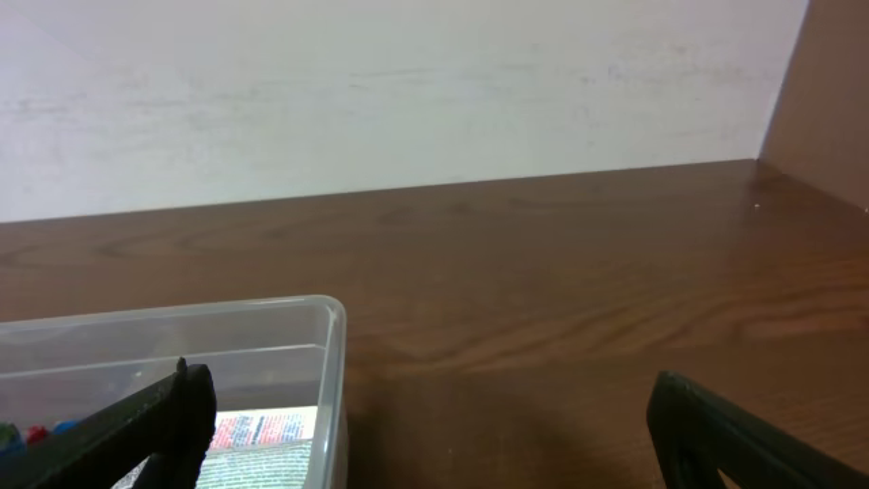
### Along the approach direction, how far is the container @ column 79, row 360 past the fingertips in inches?
Around 5.9 inches

### How far left or right of the fingertips is the container @ column 79, row 360 in inches?
Left: 8.9 inches

